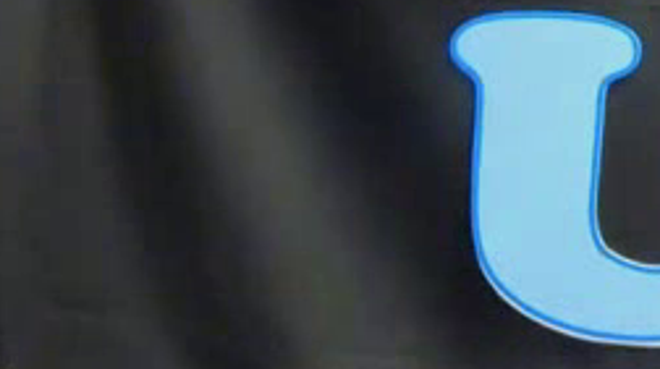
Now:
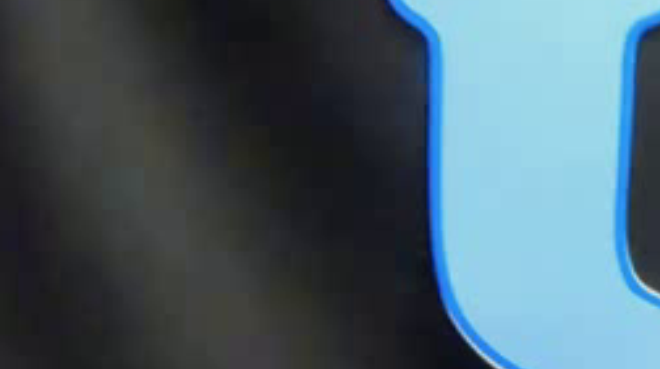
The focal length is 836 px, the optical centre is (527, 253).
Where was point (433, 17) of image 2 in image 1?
[478, 68]
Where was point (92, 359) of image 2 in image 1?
[225, 290]
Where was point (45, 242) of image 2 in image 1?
[199, 206]
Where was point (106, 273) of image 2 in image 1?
[243, 229]
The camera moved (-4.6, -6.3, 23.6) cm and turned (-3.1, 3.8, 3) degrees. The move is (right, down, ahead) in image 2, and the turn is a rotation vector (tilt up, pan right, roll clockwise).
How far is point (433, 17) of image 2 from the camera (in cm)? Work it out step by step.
In image 1: (478, 68)
Lens distortion: too large to triangulate
Depth by eye ≈ 43.1 cm
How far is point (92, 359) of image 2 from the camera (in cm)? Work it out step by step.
In image 1: (225, 290)
Lens distortion: too large to triangulate
Depth by eye ≈ 49.1 cm
